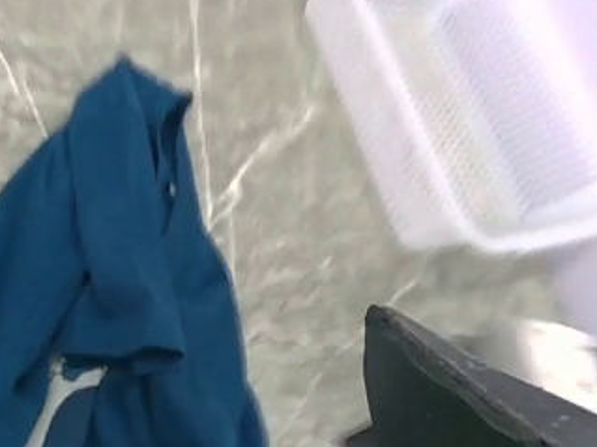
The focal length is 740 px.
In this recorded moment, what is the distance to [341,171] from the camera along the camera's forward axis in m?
0.710

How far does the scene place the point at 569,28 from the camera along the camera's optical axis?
83.4 centimetres

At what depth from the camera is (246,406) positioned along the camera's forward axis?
0.527m

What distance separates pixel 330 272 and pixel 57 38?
12.00 inches

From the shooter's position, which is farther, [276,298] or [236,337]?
[276,298]

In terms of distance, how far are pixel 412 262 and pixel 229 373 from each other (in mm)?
255

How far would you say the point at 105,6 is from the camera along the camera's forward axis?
0.622 metres

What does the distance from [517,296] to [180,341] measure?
448 millimetres

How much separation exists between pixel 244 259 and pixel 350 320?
0.111 metres

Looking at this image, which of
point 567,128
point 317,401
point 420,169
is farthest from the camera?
point 567,128

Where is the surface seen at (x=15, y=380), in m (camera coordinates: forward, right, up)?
(0.424, -0.171, -0.096)

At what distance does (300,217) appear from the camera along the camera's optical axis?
25.83 inches

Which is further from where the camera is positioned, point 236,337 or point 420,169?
point 420,169

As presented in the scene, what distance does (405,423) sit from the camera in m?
0.124

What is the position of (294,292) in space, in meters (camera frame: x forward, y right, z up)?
(0.618, -0.005, -0.058)

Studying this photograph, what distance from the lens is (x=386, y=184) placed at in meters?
0.718

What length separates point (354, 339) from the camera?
0.637 m

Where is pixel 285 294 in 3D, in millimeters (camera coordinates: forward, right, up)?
(612, -12, -59)

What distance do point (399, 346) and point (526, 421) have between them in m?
0.037

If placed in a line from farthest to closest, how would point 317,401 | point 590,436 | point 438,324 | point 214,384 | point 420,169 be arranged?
point 438,324, point 420,169, point 317,401, point 214,384, point 590,436

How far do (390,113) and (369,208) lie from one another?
0.094 metres

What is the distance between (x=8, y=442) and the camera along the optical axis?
414 mm

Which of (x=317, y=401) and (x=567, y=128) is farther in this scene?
(x=567, y=128)
